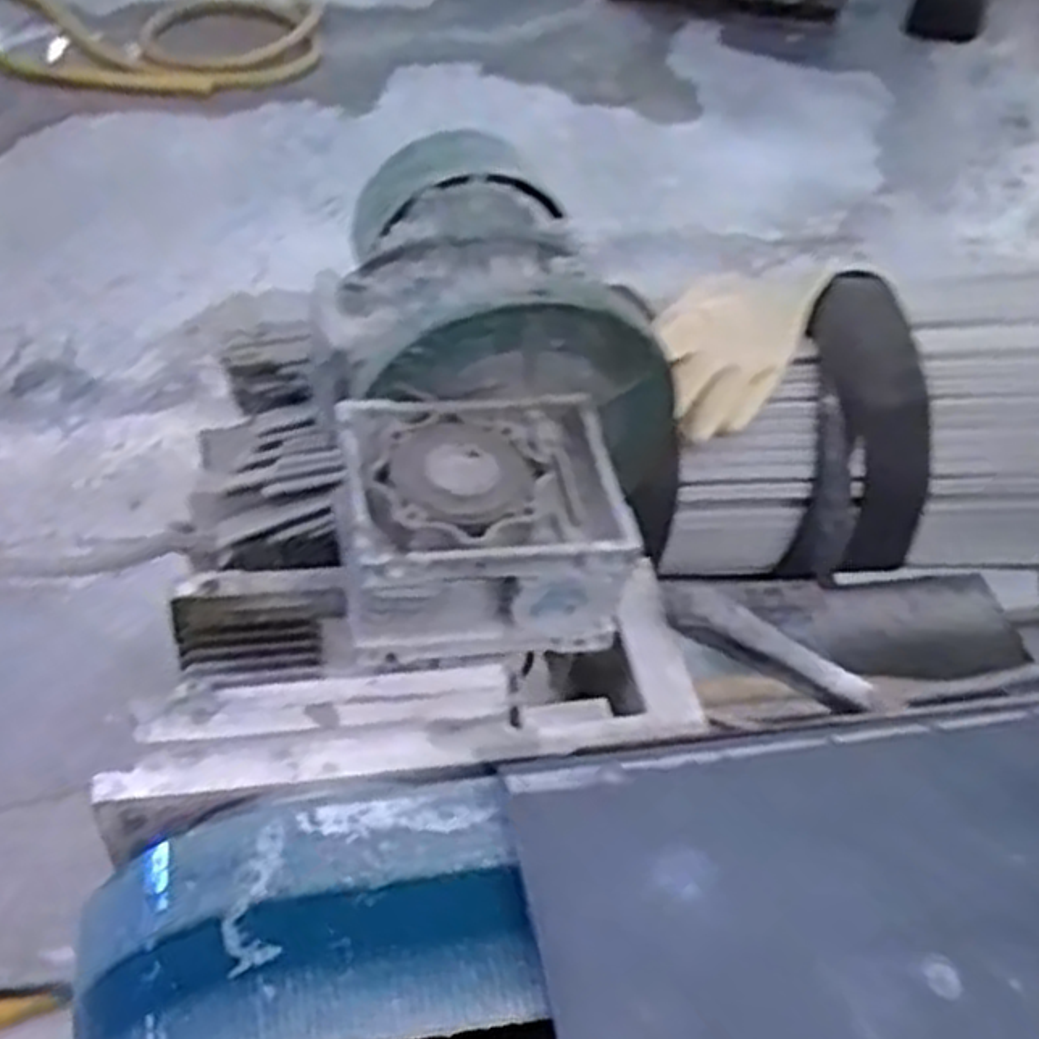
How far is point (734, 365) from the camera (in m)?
0.879
